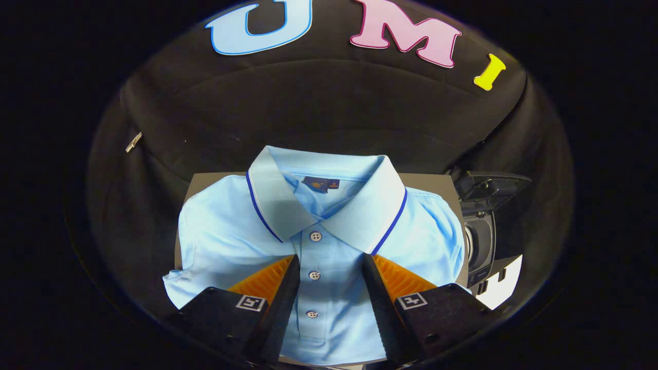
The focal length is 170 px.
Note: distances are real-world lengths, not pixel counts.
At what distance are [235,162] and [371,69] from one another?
2.526 ft

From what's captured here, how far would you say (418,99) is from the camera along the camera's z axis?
48.7 centimetres

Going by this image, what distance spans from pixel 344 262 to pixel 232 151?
0.79 m

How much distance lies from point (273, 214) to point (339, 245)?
6.3 cm

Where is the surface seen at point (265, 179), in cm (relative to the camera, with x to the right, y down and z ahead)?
(-6.4, -1.4, 15.2)

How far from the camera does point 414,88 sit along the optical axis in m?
0.44

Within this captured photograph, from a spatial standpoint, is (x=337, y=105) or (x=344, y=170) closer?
(x=344, y=170)

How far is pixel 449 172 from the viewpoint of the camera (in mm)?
1079

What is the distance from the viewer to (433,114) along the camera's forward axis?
21.69 inches

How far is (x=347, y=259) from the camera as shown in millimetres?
123

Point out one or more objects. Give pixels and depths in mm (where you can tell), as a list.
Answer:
- washing machine (485,241)
- small metal clip (134,142)
- grey table (205,180): 191 mm
- folded light-blue polo shirt (329,241): 129 mm

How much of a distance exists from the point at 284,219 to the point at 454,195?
0.687 feet

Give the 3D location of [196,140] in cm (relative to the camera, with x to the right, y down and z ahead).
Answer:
(-62.4, -27.0, 54.7)

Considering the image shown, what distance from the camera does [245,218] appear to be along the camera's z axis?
143 mm

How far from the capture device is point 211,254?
11.8 cm

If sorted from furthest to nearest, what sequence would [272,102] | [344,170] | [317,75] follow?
[272,102] → [317,75] → [344,170]

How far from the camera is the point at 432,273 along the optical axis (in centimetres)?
11.5

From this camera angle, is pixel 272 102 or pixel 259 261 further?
pixel 272 102
